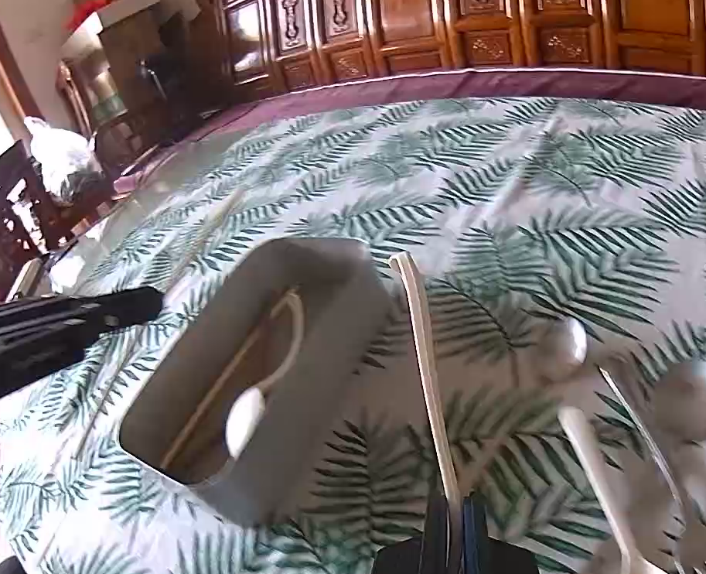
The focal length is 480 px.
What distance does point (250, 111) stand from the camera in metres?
1.639

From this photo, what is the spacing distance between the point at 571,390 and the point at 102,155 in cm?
190.8

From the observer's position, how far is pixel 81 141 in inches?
68.00

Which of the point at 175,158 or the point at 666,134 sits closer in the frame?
the point at 666,134

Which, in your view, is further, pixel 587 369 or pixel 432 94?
pixel 432 94

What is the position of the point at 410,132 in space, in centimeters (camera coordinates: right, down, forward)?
(7.1, -21.6, 63.8)

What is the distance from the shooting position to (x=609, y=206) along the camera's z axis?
1.244 ft

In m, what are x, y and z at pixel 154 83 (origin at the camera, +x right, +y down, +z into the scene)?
(-0.844, -0.861, 1.728)

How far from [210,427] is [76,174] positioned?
185.7 centimetres

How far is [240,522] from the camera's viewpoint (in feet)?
0.844

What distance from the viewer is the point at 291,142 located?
0.781 m

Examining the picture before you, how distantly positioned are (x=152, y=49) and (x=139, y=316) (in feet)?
6.829

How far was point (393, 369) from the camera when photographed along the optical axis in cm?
31.6

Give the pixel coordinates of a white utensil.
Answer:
(431, 394)

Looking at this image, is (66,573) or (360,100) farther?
(360,100)

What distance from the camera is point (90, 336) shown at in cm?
19.9

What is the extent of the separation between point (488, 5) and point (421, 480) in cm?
131.7

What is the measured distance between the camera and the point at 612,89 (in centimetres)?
89.0
